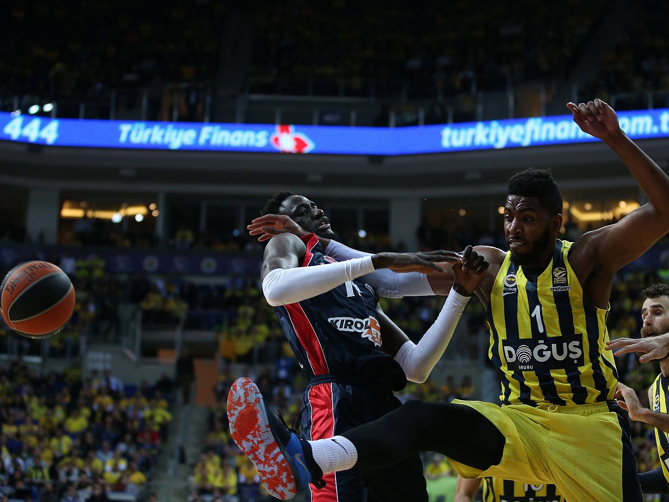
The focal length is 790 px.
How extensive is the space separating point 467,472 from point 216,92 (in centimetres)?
1908

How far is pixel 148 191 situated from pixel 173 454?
11.4 metres

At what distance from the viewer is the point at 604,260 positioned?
4.02 meters

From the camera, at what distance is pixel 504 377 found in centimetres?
426

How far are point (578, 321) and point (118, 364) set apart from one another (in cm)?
1698

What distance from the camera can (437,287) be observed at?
488cm

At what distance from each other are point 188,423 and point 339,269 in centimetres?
1417

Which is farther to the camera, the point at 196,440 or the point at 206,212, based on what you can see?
the point at 206,212

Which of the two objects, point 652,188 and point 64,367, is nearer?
point 652,188

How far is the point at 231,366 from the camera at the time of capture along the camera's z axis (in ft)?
61.8

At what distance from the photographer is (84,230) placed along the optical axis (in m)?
24.4

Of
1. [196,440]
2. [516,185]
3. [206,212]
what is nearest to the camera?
[516,185]

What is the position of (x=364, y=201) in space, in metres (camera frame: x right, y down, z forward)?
(0.99, -1.60, 25.57)

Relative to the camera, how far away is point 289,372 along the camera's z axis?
18.1 meters

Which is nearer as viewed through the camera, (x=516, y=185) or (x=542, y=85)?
(x=516, y=185)

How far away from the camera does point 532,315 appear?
407 cm

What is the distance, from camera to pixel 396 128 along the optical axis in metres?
22.1

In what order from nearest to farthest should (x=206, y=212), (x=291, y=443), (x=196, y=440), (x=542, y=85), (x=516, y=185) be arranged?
(x=291, y=443) → (x=516, y=185) → (x=196, y=440) → (x=542, y=85) → (x=206, y=212)

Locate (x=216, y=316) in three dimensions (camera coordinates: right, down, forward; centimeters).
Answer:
(-307, 171, 2047)

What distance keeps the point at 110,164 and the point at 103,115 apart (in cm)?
209

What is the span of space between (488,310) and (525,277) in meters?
0.27

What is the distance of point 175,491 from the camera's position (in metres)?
13.6

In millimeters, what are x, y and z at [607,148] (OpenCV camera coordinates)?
(7119, -2684, 20590)
